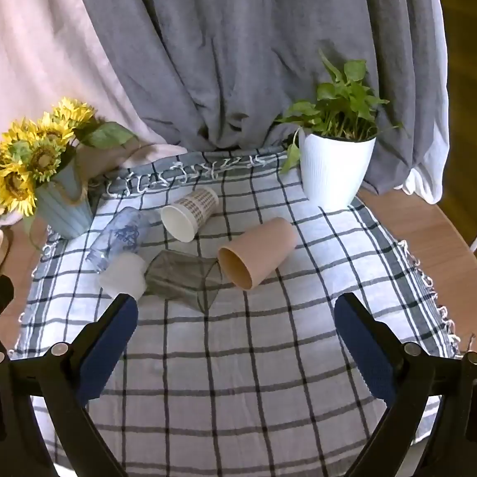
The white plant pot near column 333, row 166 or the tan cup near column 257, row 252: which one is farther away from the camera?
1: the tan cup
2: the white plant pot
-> 2
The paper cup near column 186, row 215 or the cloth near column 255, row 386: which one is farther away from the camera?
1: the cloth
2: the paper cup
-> 2
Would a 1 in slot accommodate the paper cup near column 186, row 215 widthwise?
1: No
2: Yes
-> 1
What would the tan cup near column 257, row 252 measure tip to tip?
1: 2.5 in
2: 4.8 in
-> 2
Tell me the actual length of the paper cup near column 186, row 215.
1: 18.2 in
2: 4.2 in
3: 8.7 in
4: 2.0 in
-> 2
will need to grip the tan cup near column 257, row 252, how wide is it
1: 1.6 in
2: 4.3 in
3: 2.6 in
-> 3
